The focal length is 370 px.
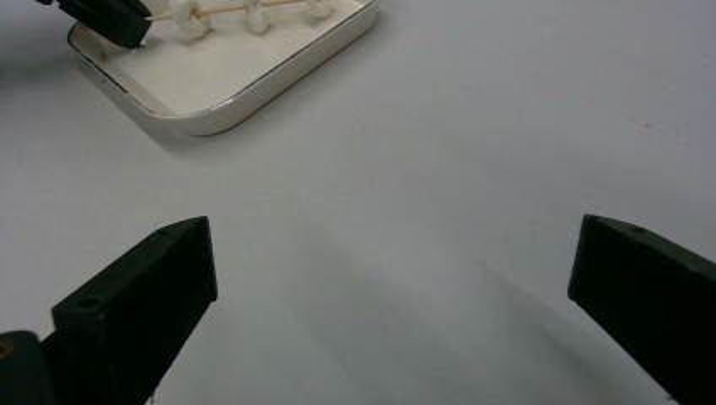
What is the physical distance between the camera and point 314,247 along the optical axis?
0.133 meters

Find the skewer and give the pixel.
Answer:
(225, 10)

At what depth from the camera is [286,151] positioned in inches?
6.43

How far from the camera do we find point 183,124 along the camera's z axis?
0.162 metres

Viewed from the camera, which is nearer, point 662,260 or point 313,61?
point 662,260

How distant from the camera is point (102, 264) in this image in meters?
0.139

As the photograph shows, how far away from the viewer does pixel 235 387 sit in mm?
108

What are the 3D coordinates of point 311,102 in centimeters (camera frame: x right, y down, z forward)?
(-2.2, -4.9, 18.1)

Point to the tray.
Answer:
(279,64)

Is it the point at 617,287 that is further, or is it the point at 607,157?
the point at 607,157

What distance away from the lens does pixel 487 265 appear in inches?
4.80

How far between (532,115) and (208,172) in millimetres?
144

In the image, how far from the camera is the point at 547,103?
0.531ft

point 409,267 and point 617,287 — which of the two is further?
point 409,267

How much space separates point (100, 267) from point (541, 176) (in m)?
0.171

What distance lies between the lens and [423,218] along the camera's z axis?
0.444 feet

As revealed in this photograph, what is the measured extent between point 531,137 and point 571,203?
3.4 centimetres

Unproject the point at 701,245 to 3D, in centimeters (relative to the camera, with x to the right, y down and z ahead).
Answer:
(11.1, 1.4, 11.7)

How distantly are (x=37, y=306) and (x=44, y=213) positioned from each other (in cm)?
4.6
